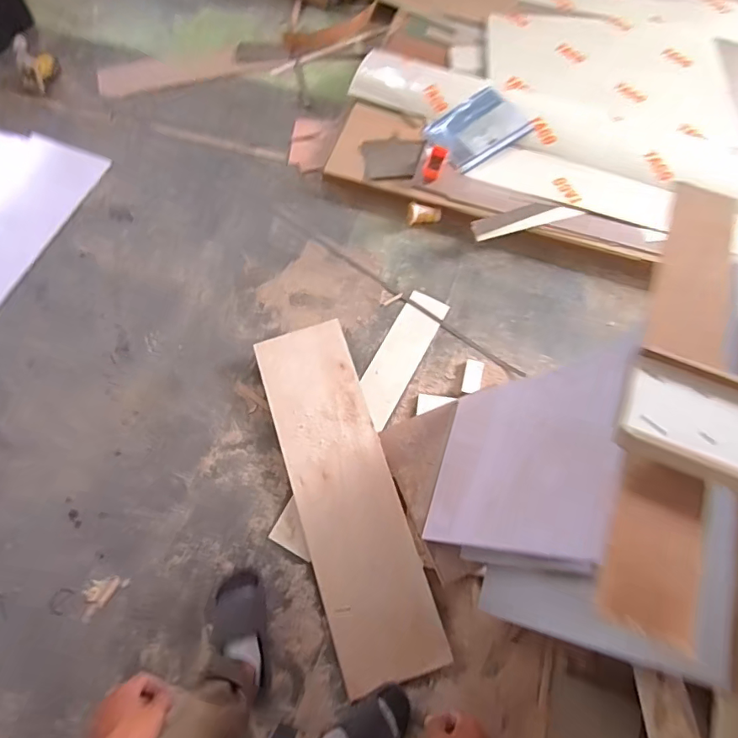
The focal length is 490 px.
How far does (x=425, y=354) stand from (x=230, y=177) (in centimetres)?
92.5

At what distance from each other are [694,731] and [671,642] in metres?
0.30

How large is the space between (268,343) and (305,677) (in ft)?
2.67

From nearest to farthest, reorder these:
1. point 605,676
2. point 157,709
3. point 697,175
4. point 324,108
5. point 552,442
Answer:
point 157,709
point 552,442
point 605,676
point 697,175
point 324,108

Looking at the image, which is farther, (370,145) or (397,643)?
(370,145)

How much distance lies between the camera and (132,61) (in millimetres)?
1954

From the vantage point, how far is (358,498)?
1.24 meters

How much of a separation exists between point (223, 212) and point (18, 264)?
78.8cm

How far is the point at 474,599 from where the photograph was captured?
1.19 m

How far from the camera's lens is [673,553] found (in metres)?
0.46

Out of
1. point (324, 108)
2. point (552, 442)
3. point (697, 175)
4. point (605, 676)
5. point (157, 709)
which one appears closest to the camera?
point (157, 709)

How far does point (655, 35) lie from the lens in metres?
1.77

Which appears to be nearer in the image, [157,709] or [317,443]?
[157,709]

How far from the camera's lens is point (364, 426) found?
1.28 meters

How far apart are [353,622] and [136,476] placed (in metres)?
0.65

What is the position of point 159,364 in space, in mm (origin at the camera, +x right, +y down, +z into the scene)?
(-605, -12, 1410)

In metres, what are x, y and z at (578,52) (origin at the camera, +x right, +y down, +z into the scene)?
(0.745, -1.128, 1.736)

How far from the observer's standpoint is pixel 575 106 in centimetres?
165.9

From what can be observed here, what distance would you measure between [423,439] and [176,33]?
6.360 ft

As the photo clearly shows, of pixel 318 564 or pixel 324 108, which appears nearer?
pixel 318 564

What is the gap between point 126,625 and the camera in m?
1.15

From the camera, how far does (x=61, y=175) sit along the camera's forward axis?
1.71 metres

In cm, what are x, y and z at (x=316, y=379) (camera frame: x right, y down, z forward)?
(-14.2, 2.9, 133.0)
